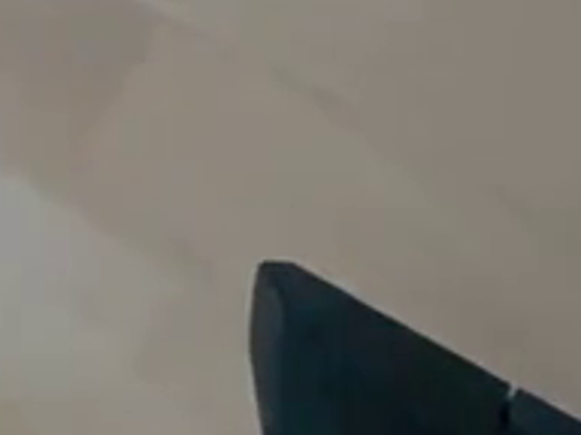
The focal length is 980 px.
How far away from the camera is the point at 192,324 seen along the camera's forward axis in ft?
0.649

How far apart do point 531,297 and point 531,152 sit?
0.085 feet

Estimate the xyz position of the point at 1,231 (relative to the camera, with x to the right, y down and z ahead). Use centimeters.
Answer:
(-6.4, 0.4, 21.2)

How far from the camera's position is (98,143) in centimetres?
21.0

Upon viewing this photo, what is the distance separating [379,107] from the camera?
19.8 centimetres

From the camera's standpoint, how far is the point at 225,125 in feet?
0.670

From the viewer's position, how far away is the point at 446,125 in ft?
0.640

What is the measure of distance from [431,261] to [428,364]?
10.7 centimetres

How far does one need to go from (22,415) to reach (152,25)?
0.088 metres

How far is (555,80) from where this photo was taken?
0.633 feet

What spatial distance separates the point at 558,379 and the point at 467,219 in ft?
0.100

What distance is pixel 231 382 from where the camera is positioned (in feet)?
0.638

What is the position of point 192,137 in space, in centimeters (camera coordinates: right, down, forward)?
(-2.1, -1.7, 20.6)

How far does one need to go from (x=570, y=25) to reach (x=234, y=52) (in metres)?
0.062

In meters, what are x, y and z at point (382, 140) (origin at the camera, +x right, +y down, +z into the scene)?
(0.016, -0.015, 0.197)

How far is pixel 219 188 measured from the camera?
202 millimetres

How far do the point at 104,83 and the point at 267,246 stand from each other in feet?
0.171

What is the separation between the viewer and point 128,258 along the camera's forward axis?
0.668 feet
